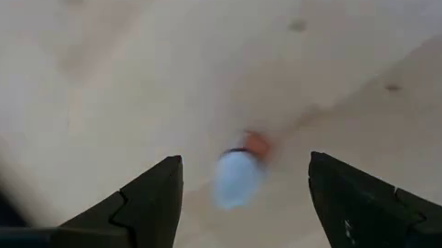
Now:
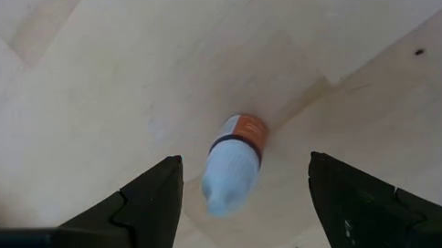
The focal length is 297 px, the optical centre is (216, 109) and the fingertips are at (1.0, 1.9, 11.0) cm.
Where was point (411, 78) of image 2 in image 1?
[389, 109]
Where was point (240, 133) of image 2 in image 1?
[245, 146]
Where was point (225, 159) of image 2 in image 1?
[231, 168]
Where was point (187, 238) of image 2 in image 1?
[193, 238]
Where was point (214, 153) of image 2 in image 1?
[221, 163]
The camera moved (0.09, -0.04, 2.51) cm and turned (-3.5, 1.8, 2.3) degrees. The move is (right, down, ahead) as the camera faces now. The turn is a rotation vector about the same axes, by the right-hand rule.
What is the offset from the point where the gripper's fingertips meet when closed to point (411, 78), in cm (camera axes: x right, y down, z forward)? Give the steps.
Match in image 1: (389, 109)
Lens distortion: small
Without the rotation = (389, 109) rotated by (3.5, -1.8, -2.3) degrees = (377, 84)
Disparity in x = 377 − 411 = -34 px
Pixels from centre = 377 − 216 = 161 px
Depth = (focal length × move right − pixels from centre × move ahead) ÷ disparity = (297 × 0.09 − 161 × 2.51) ÷ (-34) = (26.73 − 404.11) ÷ (-34) = -377.38 ÷ (-34) = 11.1 cm
Right of the camera = (x − centre x) × depth ÷ focal length = (411 − 216) × 11.1 ÷ 297 = 7.3 cm
Down from the camera = (y − centre y) × depth ÷ focal length = (78 − 109) × 11.1 ÷ 297 = -1.2 cm
Offset = (right, down, depth) − fingertips = (7.3, -1.2, 11.1) − (1.0, 1.9, 11.0) = (6.3, -3.1, 0.1) cm
Would the fingertips close on that exact spot? no
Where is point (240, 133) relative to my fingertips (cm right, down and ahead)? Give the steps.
Match in image 1: (245, 146)
Lens distortion: small
Without the rotation = (245, 146) rotated by (3.5, -1.8, -2.3) degrees = (237, 127)
Disparity in y = 127 − 133 = -6 px, too small to triangulate
Depth by eye ≈ 10.5 cm
Right of the camera = (x − centre x) × depth ÷ focal length = (240 − 216) × 10.5 ÷ 297 = 0.8 cm
Down from the camera = (y − centre y) × depth ÷ focal length = (133 − 109) × 10.5 ÷ 297 = 0.8 cm
Offset = (right, down, depth) − fingertips = (0.8, 0.8, 10.5) − (1.0, 1.9, 11.0) = (-0.2, -1.1, -0.5) cm
Would the fingertips close on that exact spot? maybe
